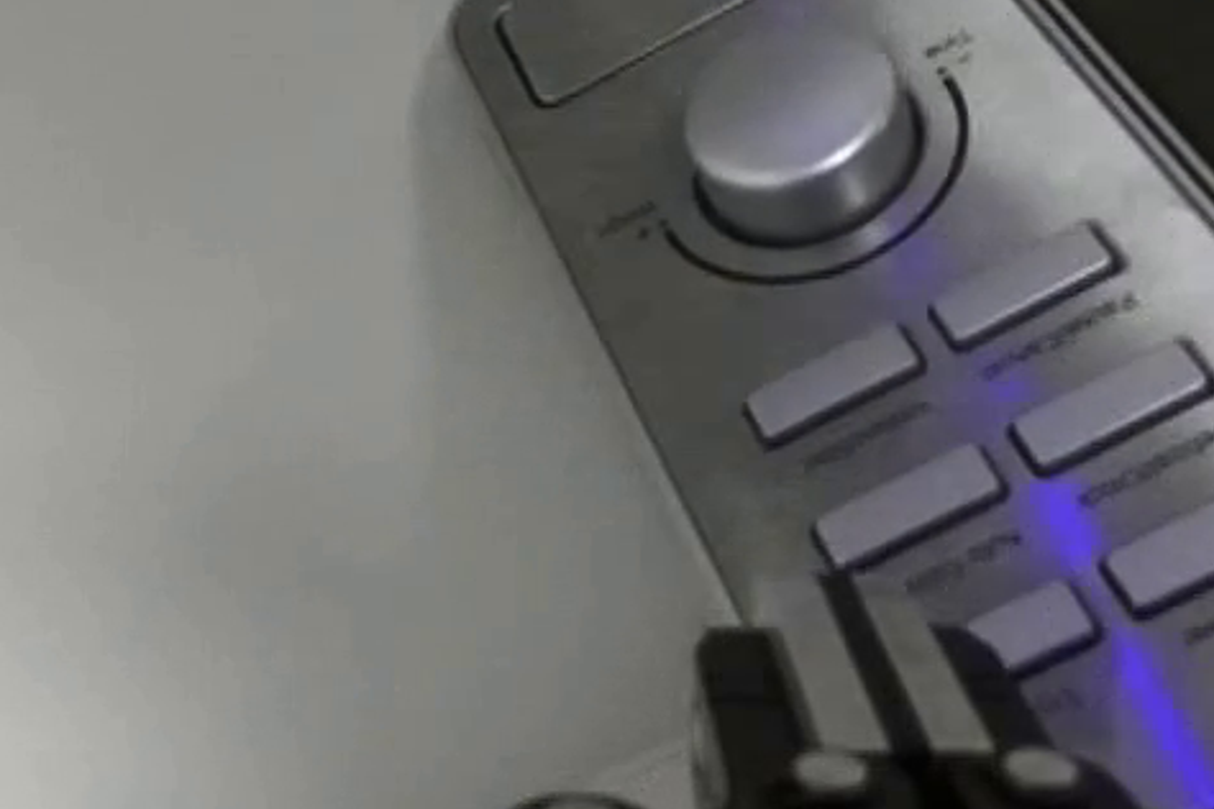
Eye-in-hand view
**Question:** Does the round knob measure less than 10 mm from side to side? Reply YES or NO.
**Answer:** NO

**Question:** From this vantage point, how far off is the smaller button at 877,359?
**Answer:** 228 mm

